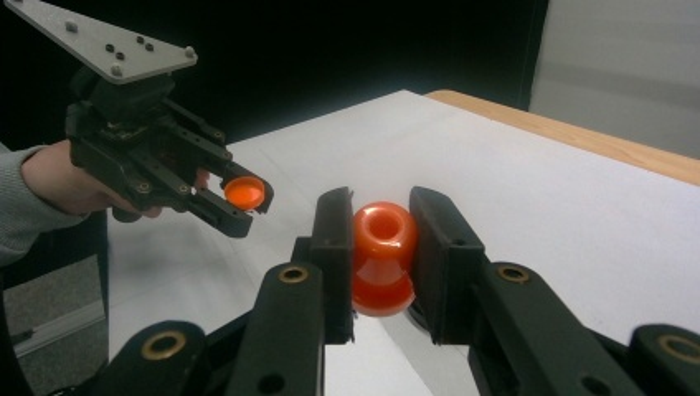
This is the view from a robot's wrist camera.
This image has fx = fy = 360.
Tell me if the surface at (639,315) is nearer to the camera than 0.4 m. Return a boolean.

true

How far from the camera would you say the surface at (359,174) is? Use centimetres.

42.2 cm

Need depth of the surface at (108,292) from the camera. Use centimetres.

30.9 cm

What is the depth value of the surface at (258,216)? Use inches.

14.7 in

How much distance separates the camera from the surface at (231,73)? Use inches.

30.4 in

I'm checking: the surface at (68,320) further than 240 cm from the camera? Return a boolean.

false

